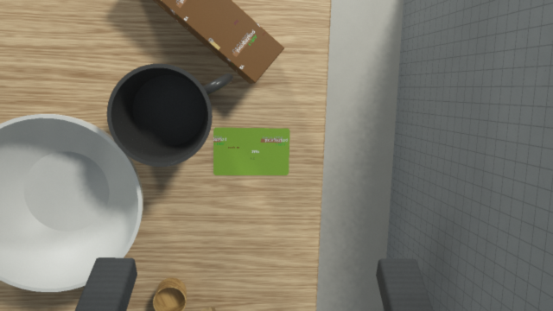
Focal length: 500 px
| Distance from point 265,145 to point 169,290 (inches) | 7.8 inches |
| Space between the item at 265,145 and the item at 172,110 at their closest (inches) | 0.4 inches |
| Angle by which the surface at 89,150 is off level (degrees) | 34° |
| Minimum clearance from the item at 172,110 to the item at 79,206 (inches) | 0.4 inches |
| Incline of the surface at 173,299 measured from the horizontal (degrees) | 0° |
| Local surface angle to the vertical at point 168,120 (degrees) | 90° |
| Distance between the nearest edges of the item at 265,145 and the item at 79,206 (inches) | 3.3 inches |
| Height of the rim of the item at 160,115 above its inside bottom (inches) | 4.1 inches |
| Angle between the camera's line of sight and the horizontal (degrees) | 79° |
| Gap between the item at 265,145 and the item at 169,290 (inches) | 5.0 inches |
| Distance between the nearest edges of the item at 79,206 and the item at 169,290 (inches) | 2.4 inches |
